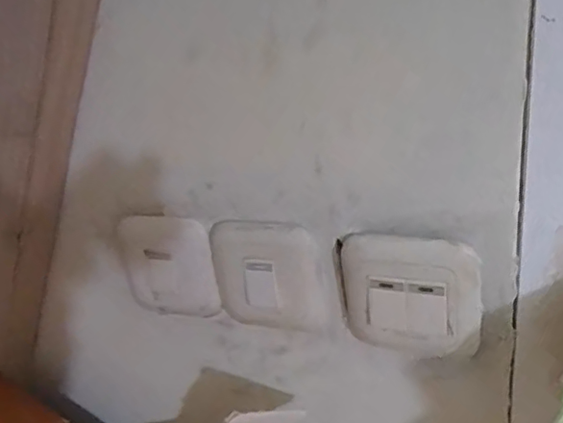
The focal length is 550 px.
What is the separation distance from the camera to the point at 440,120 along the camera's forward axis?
0.298 metres

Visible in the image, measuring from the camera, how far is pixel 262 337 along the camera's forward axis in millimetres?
404

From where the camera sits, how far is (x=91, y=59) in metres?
0.379

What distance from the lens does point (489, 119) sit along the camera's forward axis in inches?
11.30

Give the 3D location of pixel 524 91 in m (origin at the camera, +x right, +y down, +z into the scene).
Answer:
(0.121, -0.060, 0.274)

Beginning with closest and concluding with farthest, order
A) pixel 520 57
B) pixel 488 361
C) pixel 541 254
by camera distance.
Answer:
pixel 520 57 < pixel 541 254 < pixel 488 361

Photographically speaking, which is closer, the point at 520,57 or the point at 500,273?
the point at 520,57

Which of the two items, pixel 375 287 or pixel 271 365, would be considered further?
pixel 271 365

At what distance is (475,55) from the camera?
0.279 meters

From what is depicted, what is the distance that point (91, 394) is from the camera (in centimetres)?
51.2

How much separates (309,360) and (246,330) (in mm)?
52

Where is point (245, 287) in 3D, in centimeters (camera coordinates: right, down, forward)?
(-2.5, 5.2, 37.3)

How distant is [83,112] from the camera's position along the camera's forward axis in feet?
1.318

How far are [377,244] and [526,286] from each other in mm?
86

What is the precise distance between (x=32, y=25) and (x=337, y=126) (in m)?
0.191

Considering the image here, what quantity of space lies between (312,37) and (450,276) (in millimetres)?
155

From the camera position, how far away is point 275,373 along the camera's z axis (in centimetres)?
41.2

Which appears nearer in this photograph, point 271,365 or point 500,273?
point 500,273

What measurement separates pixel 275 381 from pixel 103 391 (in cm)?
19.2

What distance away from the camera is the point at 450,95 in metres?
0.292

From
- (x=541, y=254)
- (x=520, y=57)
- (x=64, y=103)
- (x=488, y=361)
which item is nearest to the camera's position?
(x=520, y=57)

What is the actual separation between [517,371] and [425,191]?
0.125 metres

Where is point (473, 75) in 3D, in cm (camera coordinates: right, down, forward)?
(9.9, -7.0, 28.3)
